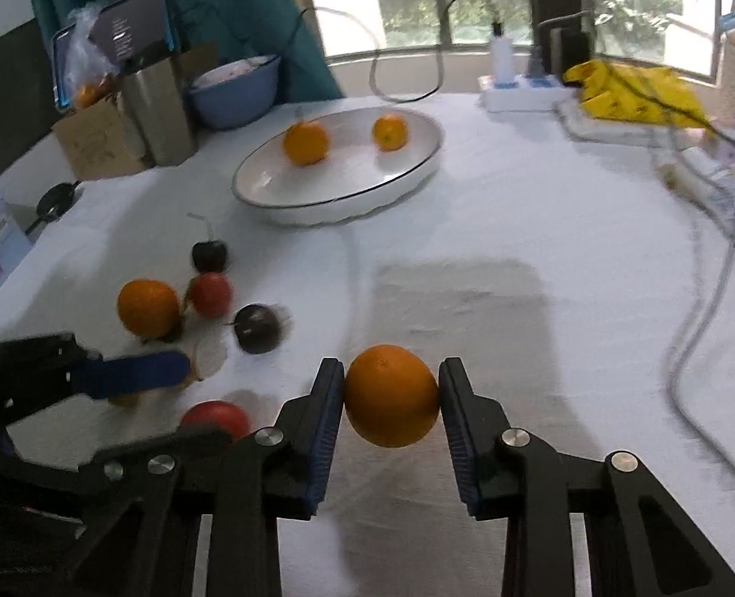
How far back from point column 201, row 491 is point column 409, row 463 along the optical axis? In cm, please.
7.1 cm.
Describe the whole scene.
A table covered in white cloth stands near a window, with a black gripper in the foreground holding an orange fruit. Red, dark and orange fruits lie on the left, and a white dish further back holds two more orange fruits. Around the edges are a blue bowl, a cardboard box, a yellow plastic-looking item and some loose cables.
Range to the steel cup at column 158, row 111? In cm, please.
It's 36.6 cm away.
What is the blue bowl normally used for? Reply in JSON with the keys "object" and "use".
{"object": "blue bowl", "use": "holding food or other items"}
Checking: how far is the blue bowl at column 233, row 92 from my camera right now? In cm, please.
Approximately 41.7 cm.
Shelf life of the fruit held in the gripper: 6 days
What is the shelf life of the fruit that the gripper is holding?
6 days
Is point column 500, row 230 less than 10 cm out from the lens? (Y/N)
N
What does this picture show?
A black gripper holds a round orange fruit above a white-covered table with other fruit and a white dish on it.
